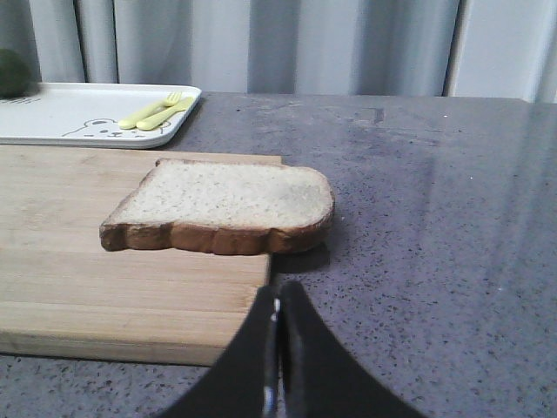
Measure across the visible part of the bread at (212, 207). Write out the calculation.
Physical span ≈ 13.8 cm
Opposite edges: (119, 204), (333, 212)
Span in the image = √((333 - 119)² + (212 - 204)²) = 214 px
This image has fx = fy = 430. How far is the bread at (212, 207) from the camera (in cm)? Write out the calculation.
Distance = focal length × physical span / span in the image = 430 × 13.8 / 214 = 27.7 cm
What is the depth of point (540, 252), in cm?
29.7
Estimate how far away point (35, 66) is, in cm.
74.8
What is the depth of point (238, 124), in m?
0.555
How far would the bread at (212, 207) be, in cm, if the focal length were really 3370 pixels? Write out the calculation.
Distance = focal length × physical span / span in the image = 3370 × 13.8 / 214 = 217.3 cm
